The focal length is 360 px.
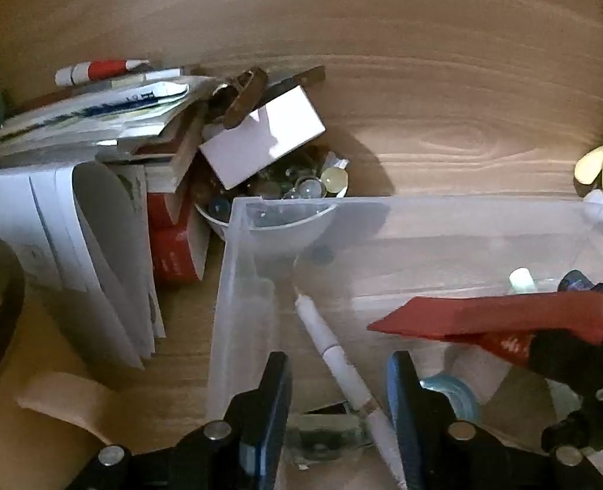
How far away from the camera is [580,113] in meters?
0.276

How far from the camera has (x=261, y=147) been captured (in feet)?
0.705

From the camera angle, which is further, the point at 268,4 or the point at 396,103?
the point at 396,103

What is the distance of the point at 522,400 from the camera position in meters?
0.164

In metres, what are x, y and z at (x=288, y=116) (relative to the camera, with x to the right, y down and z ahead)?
(-0.009, -0.078, 0.209)

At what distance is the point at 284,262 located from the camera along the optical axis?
0.217m

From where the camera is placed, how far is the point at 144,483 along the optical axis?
2.47 inches

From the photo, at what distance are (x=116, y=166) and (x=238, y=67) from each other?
0.130 m

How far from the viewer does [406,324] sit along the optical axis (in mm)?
194

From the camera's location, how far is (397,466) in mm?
129

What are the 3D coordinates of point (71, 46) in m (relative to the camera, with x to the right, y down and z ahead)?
(-0.188, -0.160, 0.213)

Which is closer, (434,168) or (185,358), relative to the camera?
(185,358)

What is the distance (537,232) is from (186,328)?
246mm

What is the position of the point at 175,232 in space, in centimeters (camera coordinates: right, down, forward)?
(-7.8, -0.8, 21.3)

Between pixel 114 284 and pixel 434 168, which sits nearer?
pixel 114 284

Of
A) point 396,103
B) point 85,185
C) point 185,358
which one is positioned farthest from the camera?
point 396,103

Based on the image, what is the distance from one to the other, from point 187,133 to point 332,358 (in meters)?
0.151

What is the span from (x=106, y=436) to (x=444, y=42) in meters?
0.323

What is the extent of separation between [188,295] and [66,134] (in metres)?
0.139

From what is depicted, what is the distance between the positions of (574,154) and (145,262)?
42.0 centimetres

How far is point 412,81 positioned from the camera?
0.868ft

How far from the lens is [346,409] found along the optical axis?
0.160 meters

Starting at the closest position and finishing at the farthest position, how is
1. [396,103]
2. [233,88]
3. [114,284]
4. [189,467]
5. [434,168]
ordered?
1. [189,467]
2. [114,284]
3. [233,88]
4. [396,103]
5. [434,168]
